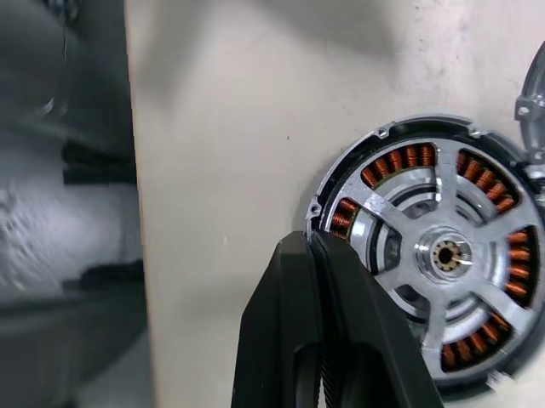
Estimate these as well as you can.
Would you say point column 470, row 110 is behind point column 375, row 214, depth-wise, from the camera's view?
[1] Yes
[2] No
[1]

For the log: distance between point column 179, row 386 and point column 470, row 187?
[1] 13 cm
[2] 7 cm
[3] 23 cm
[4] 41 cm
[1]

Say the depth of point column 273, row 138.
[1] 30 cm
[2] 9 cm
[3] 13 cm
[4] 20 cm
[3]

